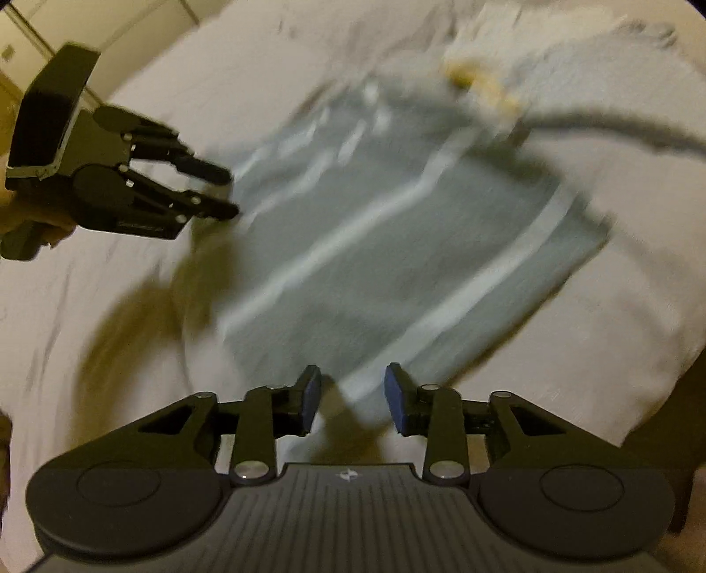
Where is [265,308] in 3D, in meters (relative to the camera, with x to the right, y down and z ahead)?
(-0.055, 0.006, 0.212)

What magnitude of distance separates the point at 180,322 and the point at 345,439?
0.561ft

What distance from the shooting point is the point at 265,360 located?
0.657 ft

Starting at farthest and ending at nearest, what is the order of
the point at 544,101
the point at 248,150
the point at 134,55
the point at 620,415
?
the point at 134,55 > the point at 248,150 > the point at 544,101 > the point at 620,415

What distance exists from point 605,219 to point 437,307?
12.8cm

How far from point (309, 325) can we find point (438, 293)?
7.7 cm

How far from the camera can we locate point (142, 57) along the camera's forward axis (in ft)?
3.876

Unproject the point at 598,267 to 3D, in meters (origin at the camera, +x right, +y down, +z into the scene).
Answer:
(0.147, -0.019, 0.155)

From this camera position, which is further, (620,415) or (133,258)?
(133,258)

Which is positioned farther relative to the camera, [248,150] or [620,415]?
[248,150]

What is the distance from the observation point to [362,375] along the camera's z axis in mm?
178

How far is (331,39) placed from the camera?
0.364 m

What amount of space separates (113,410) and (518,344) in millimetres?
334

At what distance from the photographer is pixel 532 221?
17.7 centimetres

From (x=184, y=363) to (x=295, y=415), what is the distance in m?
0.181

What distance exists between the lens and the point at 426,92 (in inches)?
9.95

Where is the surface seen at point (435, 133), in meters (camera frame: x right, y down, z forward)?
(0.065, -0.126, 0.224)

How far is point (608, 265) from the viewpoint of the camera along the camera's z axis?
0.502ft

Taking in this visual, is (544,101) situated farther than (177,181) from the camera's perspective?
No

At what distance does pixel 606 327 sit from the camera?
147 millimetres

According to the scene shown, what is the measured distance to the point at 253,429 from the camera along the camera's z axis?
72mm

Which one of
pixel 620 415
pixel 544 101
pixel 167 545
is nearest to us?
pixel 167 545

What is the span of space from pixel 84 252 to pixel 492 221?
527mm
